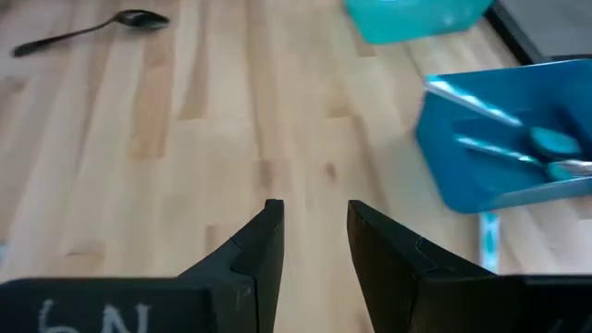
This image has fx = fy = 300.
In which lateral direction, left or right, does the blue bin at (391, 19) sit relative to the gripper? Format: JSON Answer: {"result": "right"}
You're trying to reach the dark spoon. Move left or right? Format: JSON Answer: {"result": "left"}
How far is it, along the gripper's heading, from the fingertips to the blue bin at (391, 19) (millimetres)? Format: JSON Answer: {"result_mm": 325}
